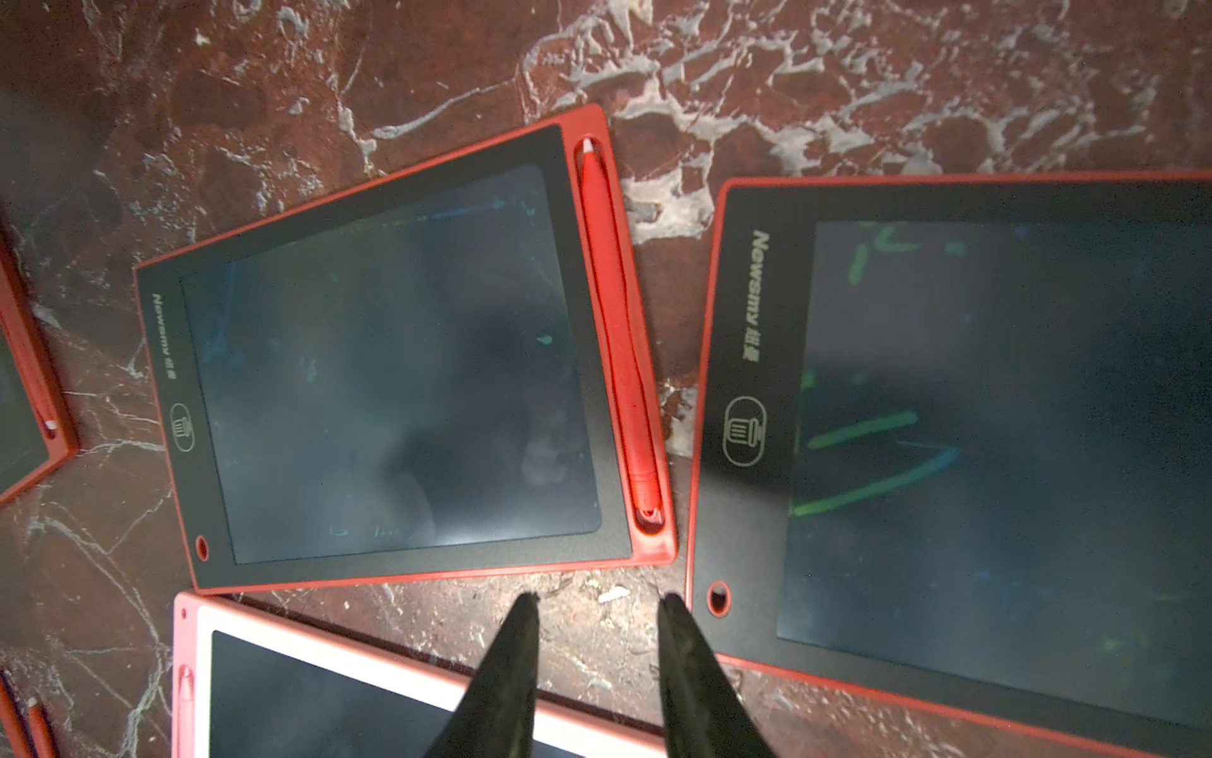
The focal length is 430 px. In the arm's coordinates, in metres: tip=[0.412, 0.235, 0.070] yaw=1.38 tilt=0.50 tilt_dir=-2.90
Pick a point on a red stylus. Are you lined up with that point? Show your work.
Red stylus: at (617, 328)
Where the gripper would land: (632, 530)
Gap right in the image: about -0.005 m
Gap up in the image: about 0.064 m
Image right, in the arm's axes = (cos(yaw), sin(yaw)) = (cos(1.38), sin(1.38)) = (0.190, 0.982)
Image up, in the arm's axes = (-sin(yaw), cos(yaw)) = (-0.982, 0.190)
Move = gap right * image right + gap up * image up = -0.005 * (0.190, 0.982) + 0.064 * (-0.982, 0.190) = (-0.064, 0.007) m
Target = tip + move = (0.412, 0.235) + (-0.064, 0.007) = (0.348, 0.242) m
Distance to move = sqrt((-0.064)^2 + 0.007^2) = 0.064 m
Lined up (within 0.02 m)? 0.064 >= 0.02, so no
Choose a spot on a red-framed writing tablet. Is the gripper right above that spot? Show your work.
Red-framed writing tablet: at (394, 353)
Where the gripper would land: (632, 530)
Gap right in the image: about -0.092 m
Gap up in the image: about 0.057 m
Image right, in the arm's axes = (cos(yaw), sin(yaw)) = (cos(1.38), sin(1.38)) = (0.190, 0.982)
Image up, in the arm's axes = (-sin(yaw), cos(yaw)) = (-0.982, 0.190)
Move = gap right * image right + gap up * image up = -0.092 * (0.190, 0.982) + 0.057 * (-0.982, 0.190) = (-0.073, -0.080) m
Target = tip + move = (0.412, 0.235) + (-0.073, -0.080) = (0.339, 0.155) m
Distance to move = sqrt((-0.073)^2 + (-0.080)^2) = 0.108 m
Lined up (within 0.02 m)? 0.108 >= 0.02, so no
